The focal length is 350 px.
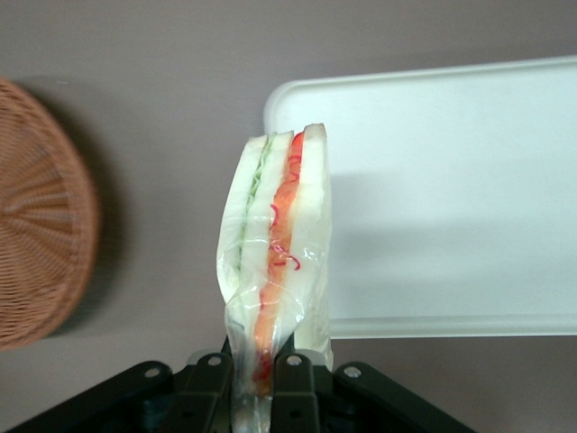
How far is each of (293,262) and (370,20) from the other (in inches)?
11.19

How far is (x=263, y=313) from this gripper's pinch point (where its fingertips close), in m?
0.031

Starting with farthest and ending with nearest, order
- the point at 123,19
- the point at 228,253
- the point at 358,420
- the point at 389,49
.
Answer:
the point at 123,19 > the point at 389,49 > the point at 228,253 > the point at 358,420

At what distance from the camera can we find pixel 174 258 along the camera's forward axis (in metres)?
0.387

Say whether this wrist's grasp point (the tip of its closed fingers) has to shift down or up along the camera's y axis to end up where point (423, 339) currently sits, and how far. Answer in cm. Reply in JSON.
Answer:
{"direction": "down", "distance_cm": 7.4}

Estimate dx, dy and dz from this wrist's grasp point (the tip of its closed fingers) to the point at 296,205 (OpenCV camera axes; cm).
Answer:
(1.5, -6.0, 0.1)

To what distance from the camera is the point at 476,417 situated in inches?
15.00

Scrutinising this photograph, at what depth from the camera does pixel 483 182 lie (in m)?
0.341

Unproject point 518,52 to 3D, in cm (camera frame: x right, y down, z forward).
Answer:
(21.0, -15.5, 32.0)

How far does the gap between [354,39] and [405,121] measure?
0.092m

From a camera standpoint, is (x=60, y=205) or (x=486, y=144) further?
(x=60, y=205)

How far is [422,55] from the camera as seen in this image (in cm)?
32.9

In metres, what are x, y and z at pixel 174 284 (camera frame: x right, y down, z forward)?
(-0.131, 0.071, 0.392)

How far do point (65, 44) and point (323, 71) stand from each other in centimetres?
27.0

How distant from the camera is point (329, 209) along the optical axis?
0.174 meters

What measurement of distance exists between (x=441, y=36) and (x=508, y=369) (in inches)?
13.57

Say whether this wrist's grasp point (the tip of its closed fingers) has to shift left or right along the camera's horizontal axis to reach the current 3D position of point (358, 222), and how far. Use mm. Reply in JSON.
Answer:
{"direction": "right", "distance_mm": 81}

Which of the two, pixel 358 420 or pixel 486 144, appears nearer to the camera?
pixel 358 420

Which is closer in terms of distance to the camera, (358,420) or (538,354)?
(358,420)

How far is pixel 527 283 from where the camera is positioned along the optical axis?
35.2 centimetres

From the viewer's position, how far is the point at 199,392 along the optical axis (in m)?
0.094

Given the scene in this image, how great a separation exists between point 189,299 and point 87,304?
0.413ft

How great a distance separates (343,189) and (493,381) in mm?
262

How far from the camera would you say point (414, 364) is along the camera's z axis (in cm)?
37.8

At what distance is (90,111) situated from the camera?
0.370 meters

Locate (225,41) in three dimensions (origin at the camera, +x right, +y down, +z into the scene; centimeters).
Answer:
(-6.5, -17.8, 34.6)

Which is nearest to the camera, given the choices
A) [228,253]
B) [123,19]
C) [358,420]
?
[358,420]
